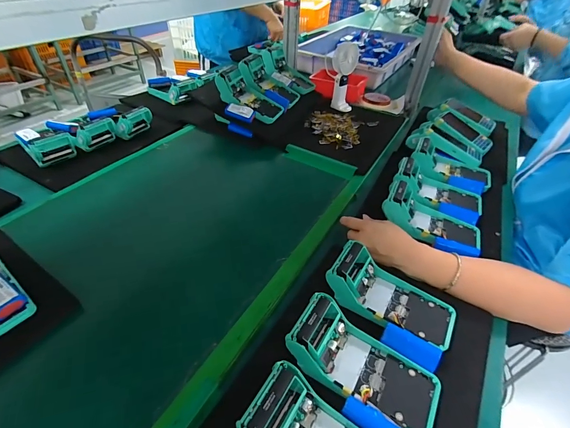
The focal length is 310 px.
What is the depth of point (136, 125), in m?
0.74
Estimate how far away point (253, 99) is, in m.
0.74
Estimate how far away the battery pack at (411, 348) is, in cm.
37.5
